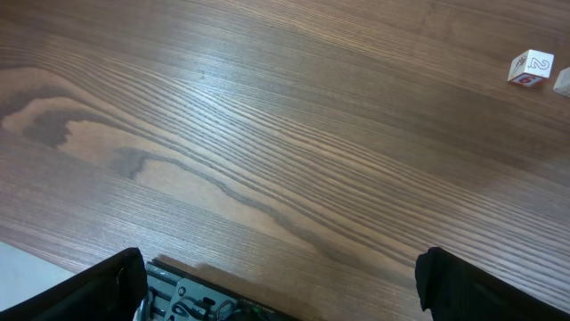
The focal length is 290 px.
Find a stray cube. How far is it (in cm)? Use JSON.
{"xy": [531, 66], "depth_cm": 34.5}
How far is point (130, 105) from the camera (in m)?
0.402
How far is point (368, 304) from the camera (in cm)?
35.7
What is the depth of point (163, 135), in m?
0.394
